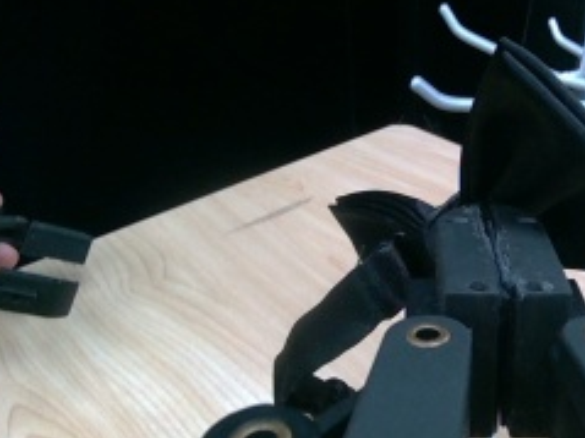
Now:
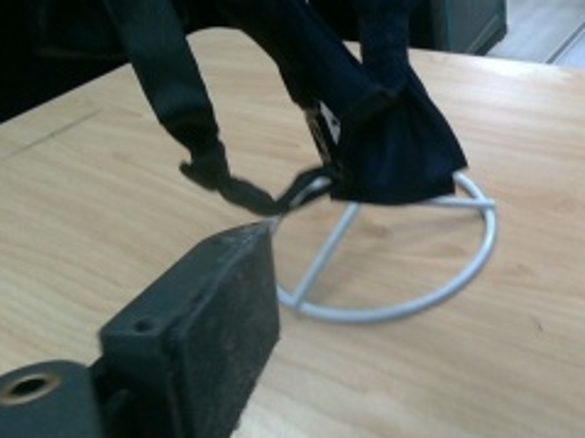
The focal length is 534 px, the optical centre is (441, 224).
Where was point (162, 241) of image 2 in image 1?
hidden
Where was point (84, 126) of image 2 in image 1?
[297, 213]
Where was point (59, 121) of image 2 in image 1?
[274, 200]
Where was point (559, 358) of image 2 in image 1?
out of view
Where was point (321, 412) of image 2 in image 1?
out of view
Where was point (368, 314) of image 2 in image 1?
out of view
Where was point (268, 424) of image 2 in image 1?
out of view
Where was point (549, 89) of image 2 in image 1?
out of view
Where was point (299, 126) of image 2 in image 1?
hidden
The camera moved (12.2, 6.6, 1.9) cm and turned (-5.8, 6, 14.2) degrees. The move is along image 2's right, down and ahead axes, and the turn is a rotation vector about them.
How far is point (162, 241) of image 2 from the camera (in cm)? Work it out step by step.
Same point in image 1: hidden, so can't triangulate
Estimated depth ≈ 32.4 cm
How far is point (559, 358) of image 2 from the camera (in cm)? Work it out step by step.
Same point in image 1: out of view, so can't triangulate
Estimated depth ≈ 23.3 cm
